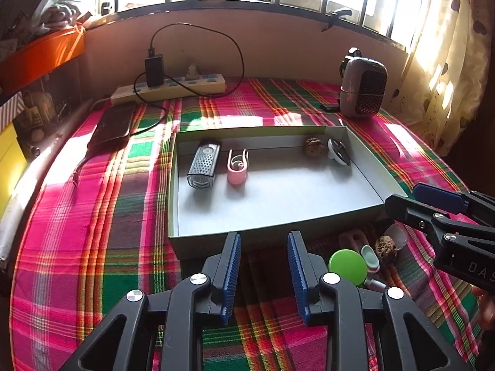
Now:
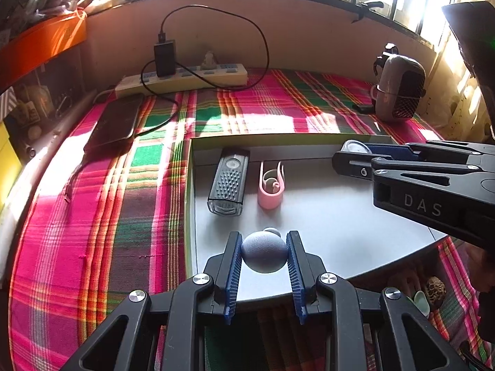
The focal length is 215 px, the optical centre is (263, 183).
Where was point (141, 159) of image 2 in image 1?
[136, 153]
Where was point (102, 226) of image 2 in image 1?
[104, 202]
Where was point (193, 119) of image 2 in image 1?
[178, 121]
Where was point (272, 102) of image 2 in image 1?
[246, 106]
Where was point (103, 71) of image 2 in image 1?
[99, 81]
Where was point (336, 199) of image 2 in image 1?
[293, 177]
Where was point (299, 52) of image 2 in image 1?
[273, 61]
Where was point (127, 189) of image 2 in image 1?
[125, 175]
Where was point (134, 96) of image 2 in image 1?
[128, 104]
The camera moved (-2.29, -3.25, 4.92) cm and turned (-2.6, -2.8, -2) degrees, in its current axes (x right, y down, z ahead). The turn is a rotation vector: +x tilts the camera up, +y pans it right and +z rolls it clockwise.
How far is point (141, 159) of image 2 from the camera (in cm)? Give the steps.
In image 1: (136, 153)
Lens distortion: too large to triangulate
Estimated depth ≈ 21.1 cm
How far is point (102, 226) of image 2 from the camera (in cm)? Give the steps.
In image 1: (104, 202)
Lens distortion: too large to triangulate
Estimated depth ≈ 15.1 cm
